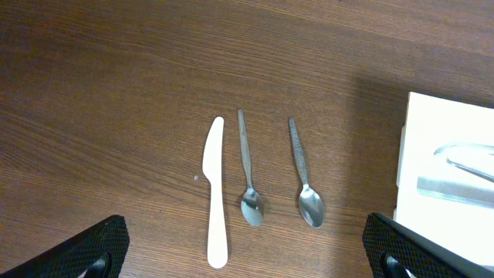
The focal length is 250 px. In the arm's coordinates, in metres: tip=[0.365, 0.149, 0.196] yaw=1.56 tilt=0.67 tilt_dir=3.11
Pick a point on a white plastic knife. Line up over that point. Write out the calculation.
White plastic knife: pixel (211, 158)
Spot straight below the gripper: (242, 204)
Gap right in the image ≈ -0.039 m
Gap up in the image ≈ 0.055 m
Image right, in the arm's axes = (cos(yaw), sin(yaw)) = (cos(1.56), sin(1.56)) = (0.011, 1.000)
Image up, in the arm's axes = (-sin(yaw), cos(yaw)) = (-1.000, 0.011)
Move = gap right × image right + gap up × image up = -0.039 × (0.011, 1.000) + 0.055 × (-1.000, 0.011) = (-0.055, -0.038) m
New position = tip + move = (0.365, 0.149) + (-0.055, -0.038) = (0.310, 0.111) m
Distance to move = √((-0.055)² + (-0.038)²) = 0.067 m
Lined up to begin with (within 0.02 m)? 0.067 ≥ 0.02, so no
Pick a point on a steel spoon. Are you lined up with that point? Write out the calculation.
Steel spoon: pixel (311, 205)
Spot straight below the gripper: (242, 204)
Gap right in the image ≈ 0.081 m
Gap up in the image ≈ 0.001 m
Image right, in the arm's axes = (cos(yaw), sin(yaw)) = (cos(1.56), sin(1.56)) = (0.011, 1.000)
Image up, in the arm's axes = (-sin(yaw), cos(yaw)) = (-1.000, 0.011)
Move = gap right × image right + gap up × image up = 0.081 × (0.011, 1.000) + 0.001 × (-1.000, 0.011) = (0.000, 0.081) m
New position = tip + move = (0.365, 0.149) + (0.000, 0.081) = (0.365, 0.230) m
Distance to move = √(0.000² + 0.081²) = 0.081 m
Lined up (within 0.02 m)? 0.081 ≥ 0.02, so no
